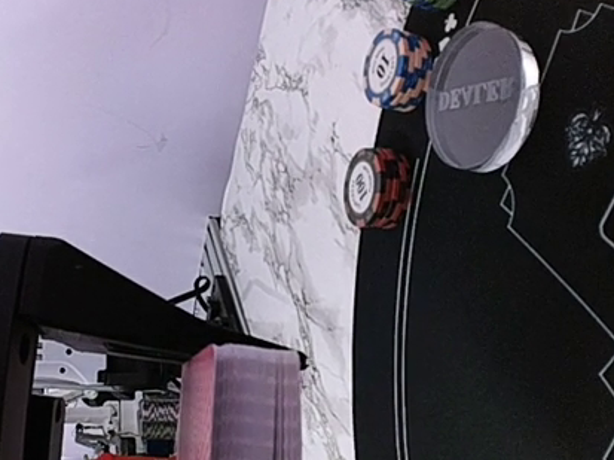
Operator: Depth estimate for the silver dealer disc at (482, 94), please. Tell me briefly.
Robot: The silver dealer disc at (482, 94) sits about 18.7 cm away.
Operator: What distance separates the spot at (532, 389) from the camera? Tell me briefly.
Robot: About 15.9 cm from the camera.
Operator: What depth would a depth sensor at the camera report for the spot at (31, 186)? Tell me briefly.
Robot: Around 61.1 cm.
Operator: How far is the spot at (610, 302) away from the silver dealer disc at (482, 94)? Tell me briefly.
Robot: About 9.2 cm apart.
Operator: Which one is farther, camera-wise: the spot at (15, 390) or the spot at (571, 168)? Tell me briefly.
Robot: The spot at (571, 168) lies farther out.
